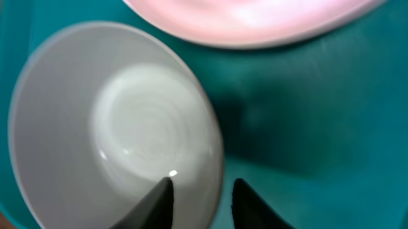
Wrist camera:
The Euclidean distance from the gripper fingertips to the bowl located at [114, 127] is 0.081 m.
